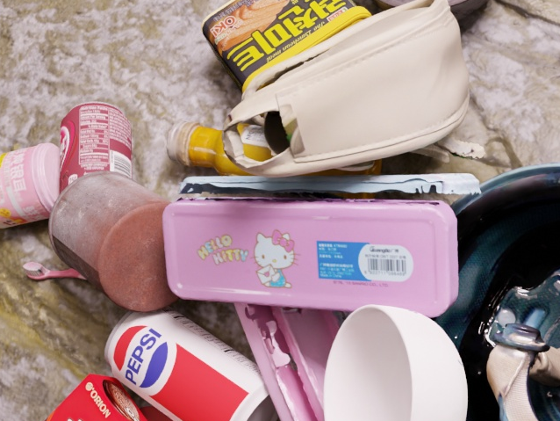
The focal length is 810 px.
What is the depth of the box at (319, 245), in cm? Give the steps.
Edges: (165, 245), (458, 245)
Real size ≈ 20.7 cm
Apparent size = 458 - 165 = 293 px
Depth = focal length × real size / apparent size = 810 × 20.7 / 293 = 57.2 cm
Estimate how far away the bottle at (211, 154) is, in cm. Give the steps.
Edges: (166, 135), (377, 173)
Real size ≈ 18.5 cm
Apparent size = √((377 - 166)² + (173 - 135)²) = 214 px
Depth = focal length × real size / apparent size = 810 × 18.5 / 214 = 70.0 cm
